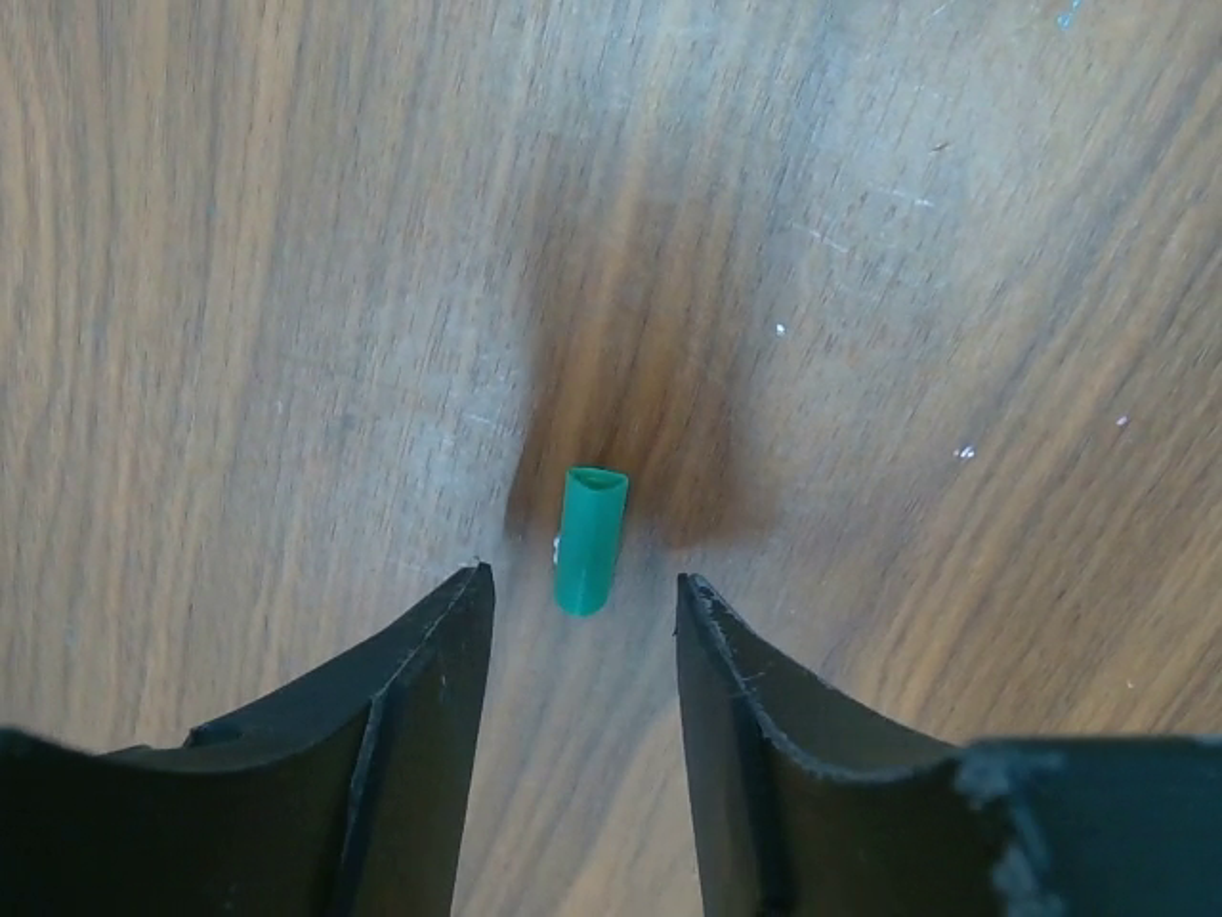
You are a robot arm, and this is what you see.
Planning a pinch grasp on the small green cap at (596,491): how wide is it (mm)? 12
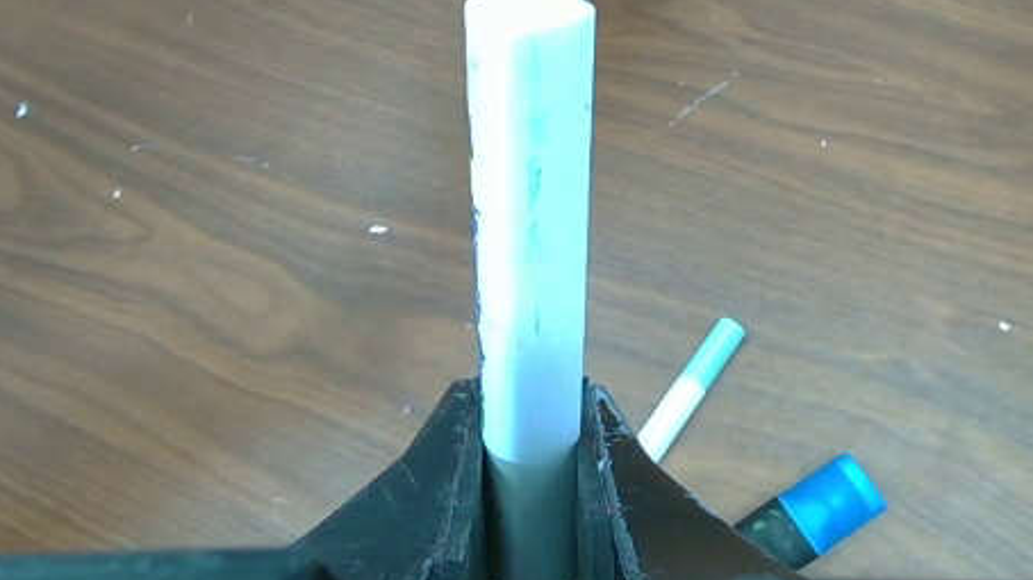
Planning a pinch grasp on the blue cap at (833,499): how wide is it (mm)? 32
